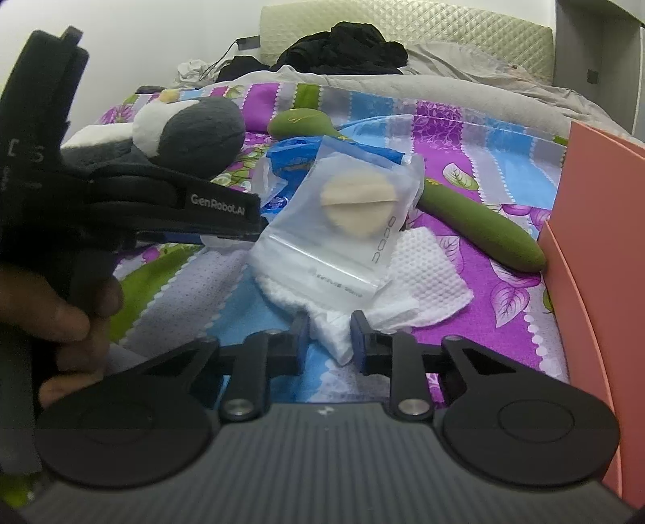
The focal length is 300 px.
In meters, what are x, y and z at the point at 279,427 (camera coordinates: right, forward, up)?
(-0.010, 0.051, -0.035)

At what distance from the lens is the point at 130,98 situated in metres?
0.62

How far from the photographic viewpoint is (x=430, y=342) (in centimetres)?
13.9

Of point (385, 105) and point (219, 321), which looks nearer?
point (219, 321)

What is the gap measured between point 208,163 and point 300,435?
1.071 ft

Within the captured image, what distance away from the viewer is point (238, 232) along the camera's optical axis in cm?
14.6

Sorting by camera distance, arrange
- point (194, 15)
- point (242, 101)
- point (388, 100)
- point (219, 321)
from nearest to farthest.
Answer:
point (219, 321)
point (388, 100)
point (242, 101)
point (194, 15)

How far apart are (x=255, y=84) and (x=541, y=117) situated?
0.55 meters

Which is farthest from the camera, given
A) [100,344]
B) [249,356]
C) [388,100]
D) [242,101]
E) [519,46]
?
[519,46]

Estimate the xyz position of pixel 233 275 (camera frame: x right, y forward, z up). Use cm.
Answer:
(-6.6, 20.2, -1.9)

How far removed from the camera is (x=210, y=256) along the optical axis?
22.2 cm

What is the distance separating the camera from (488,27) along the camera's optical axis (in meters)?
1.18

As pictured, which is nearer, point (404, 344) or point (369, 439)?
point (369, 439)

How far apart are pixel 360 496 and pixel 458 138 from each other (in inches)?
18.31

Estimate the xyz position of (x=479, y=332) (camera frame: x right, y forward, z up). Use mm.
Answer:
(90, 157, -50)

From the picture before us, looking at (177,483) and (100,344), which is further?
(100,344)

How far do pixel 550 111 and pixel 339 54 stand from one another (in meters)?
0.62

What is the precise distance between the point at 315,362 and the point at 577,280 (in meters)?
0.16

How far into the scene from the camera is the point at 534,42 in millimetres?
1128

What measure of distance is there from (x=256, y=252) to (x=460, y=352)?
0.468 feet

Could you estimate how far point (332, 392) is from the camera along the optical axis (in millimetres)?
124

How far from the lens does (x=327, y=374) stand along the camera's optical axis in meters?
0.13

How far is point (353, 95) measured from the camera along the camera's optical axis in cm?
47.9
